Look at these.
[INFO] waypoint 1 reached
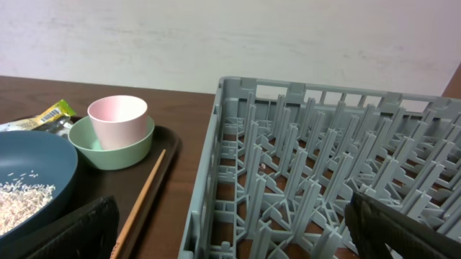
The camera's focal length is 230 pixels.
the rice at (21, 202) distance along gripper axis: 0.135 m
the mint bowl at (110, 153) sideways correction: left 0.158 m
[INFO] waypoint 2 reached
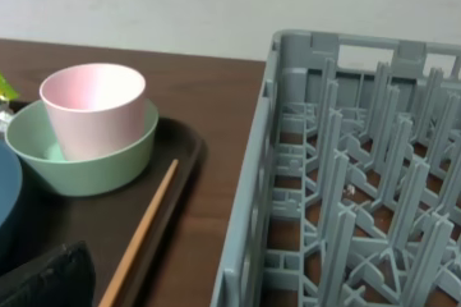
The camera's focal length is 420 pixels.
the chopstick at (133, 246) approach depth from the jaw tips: 0.156 m
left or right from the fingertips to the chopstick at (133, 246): left
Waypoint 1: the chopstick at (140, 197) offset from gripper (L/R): left 0.110 m
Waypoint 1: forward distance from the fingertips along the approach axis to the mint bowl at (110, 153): 0.195 m
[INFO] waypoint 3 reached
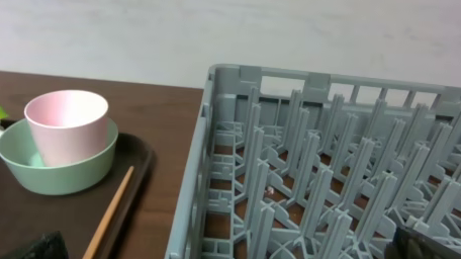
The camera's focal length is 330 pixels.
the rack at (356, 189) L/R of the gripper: right
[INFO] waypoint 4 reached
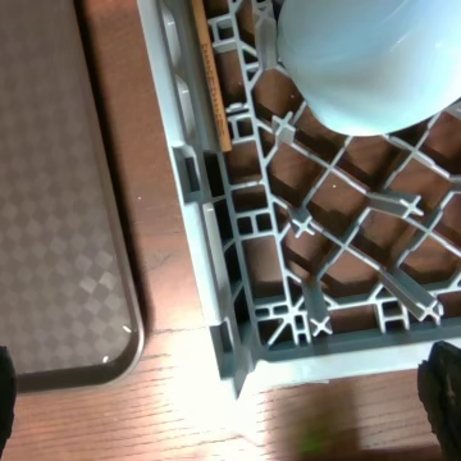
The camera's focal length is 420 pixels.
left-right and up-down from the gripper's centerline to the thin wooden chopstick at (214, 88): right 0.001 m / up 0.041 m
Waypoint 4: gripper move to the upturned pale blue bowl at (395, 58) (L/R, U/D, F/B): right 0.078 m / up 0.064 m / forward 0.120 m
